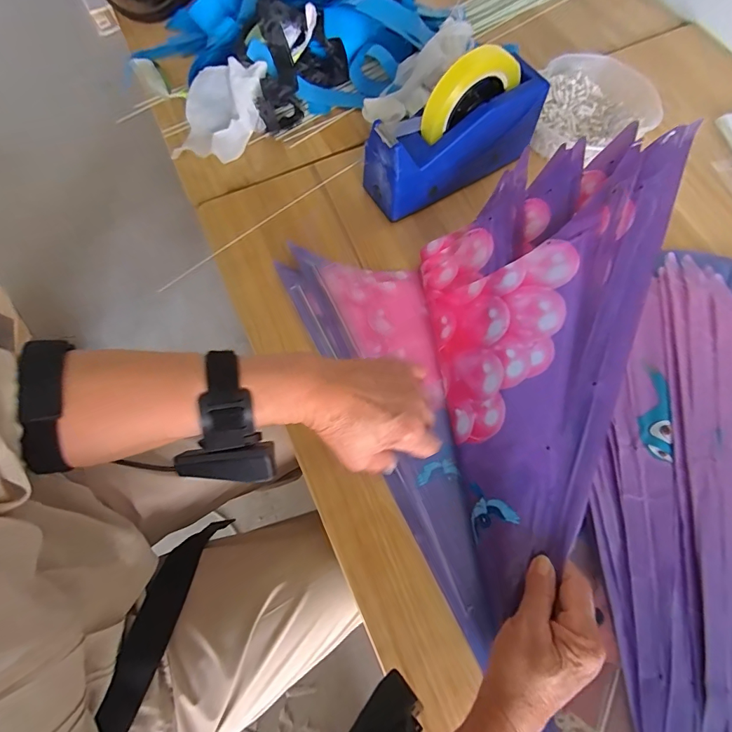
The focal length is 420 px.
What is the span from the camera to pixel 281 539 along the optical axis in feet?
1.347

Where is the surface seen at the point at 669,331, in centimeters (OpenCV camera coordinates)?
(30.2, -3.4, 41.7)

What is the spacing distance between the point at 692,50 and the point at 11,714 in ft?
3.104

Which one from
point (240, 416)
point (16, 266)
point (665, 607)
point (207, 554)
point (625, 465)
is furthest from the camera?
point (16, 266)

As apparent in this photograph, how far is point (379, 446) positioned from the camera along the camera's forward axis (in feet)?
1.039

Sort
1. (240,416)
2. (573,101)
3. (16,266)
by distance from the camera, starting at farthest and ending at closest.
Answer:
1. (16,266)
2. (573,101)
3. (240,416)

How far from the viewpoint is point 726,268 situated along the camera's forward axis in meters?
0.453

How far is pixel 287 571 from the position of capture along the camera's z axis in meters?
0.384

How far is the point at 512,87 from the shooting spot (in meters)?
0.445

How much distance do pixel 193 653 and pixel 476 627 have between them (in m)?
0.232

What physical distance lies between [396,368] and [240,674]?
0.918 feet

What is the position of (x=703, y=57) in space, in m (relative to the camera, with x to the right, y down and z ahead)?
(0.475, -0.434, 0.591)

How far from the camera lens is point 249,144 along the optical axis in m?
0.555

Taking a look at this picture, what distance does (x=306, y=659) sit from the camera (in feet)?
1.231

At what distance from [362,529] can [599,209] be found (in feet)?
1.140

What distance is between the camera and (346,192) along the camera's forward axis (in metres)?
0.524

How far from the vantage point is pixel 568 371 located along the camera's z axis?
349 millimetres

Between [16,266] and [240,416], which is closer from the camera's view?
[240,416]

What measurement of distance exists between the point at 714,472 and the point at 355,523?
31.2 cm

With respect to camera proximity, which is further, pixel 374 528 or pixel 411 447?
pixel 374 528

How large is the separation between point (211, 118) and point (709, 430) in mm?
660

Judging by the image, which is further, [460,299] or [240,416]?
[460,299]

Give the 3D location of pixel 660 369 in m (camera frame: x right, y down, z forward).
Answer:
(0.282, 0.003, 0.403)
